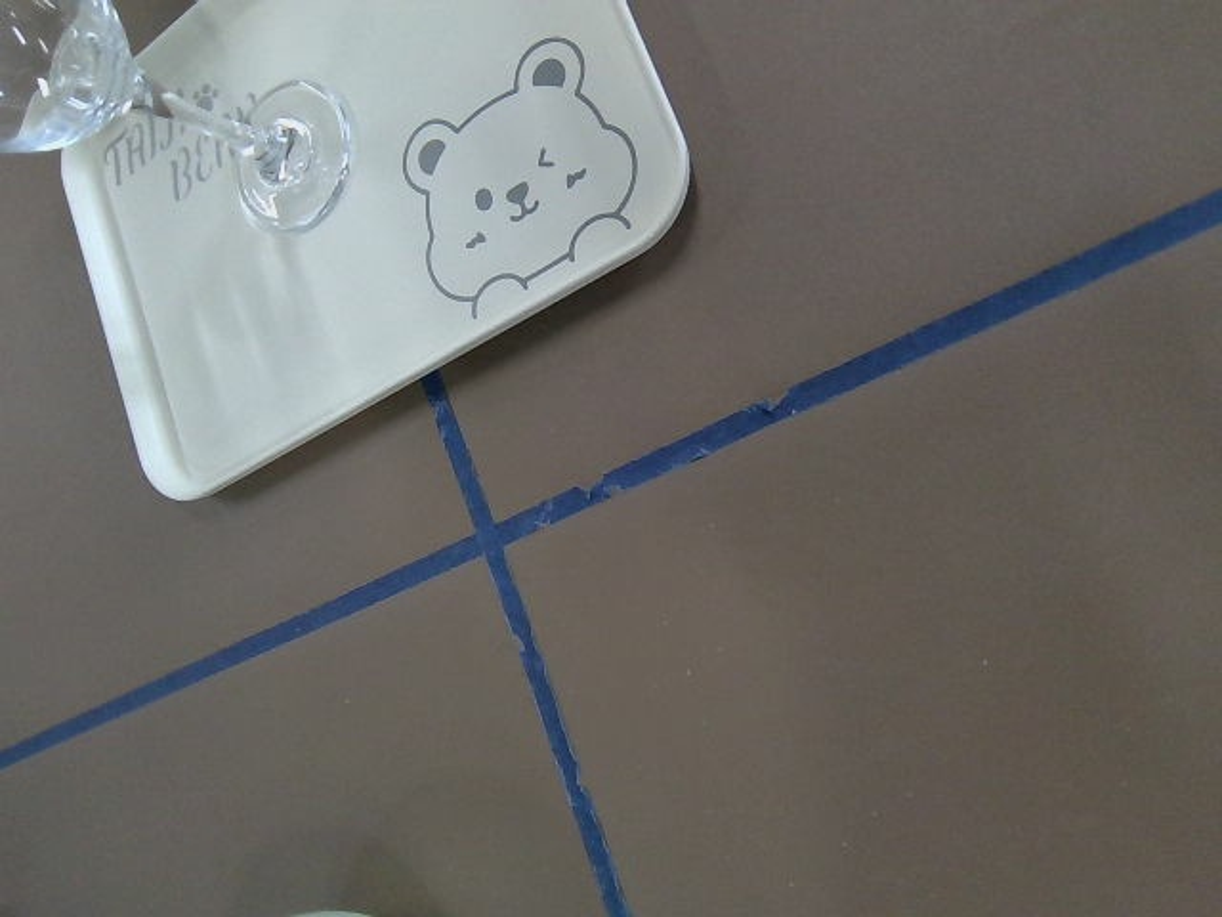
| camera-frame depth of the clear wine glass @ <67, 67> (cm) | 29.6 |
